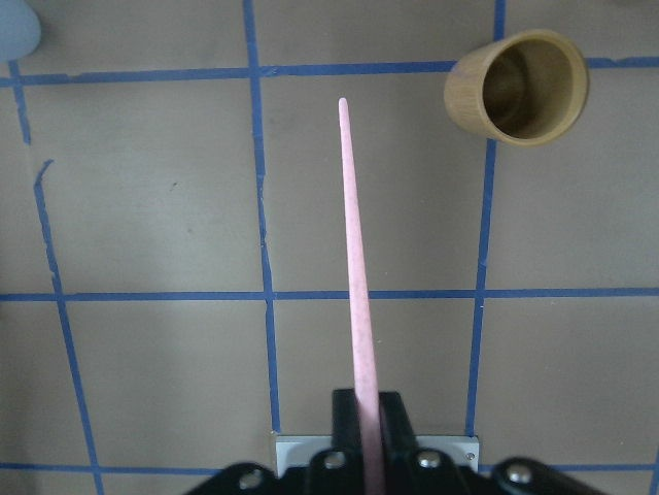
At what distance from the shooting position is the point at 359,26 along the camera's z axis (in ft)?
1.50

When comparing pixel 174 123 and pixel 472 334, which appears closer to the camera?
pixel 174 123

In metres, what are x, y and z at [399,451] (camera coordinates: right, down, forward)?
(0.017, 0.051, 0.120)

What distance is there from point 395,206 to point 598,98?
0.731ft

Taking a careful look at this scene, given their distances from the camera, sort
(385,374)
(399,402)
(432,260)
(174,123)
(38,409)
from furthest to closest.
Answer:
(38,409)
(385,374)
(432,260)
(174,123)
(399,402)

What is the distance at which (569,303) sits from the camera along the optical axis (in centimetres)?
53.5

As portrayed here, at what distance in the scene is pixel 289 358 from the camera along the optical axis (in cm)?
57.0

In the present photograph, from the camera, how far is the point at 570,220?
1.659ft

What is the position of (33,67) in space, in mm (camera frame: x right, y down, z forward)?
(-302, -182, 481)

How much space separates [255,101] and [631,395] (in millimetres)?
546

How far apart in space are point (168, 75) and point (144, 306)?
0.849ft

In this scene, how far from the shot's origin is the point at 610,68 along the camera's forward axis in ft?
1.51

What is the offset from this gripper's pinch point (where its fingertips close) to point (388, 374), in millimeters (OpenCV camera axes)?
(56, 94, 411)

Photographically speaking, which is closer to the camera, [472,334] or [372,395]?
[372,395]

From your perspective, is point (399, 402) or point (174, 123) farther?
point (174, 123)

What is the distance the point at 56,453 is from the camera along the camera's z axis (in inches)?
24.69

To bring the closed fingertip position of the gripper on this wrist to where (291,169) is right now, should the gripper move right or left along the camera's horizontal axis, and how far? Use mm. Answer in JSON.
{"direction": "left", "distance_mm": 53}

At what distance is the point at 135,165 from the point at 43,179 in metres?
0.10

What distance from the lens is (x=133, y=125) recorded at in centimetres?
49.5

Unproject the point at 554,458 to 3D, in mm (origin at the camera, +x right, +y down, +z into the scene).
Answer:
(279, 264, 598)

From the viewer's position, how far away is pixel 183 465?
0.62 m

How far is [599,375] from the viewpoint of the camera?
561 millimetres

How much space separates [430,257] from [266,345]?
0.714ft

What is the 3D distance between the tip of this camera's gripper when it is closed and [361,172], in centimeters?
36.6

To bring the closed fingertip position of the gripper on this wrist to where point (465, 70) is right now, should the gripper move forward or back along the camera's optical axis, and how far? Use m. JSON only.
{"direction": "forward", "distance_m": 0.248}

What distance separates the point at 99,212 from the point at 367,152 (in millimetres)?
299

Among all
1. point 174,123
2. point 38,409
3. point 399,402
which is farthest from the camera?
point 38,409
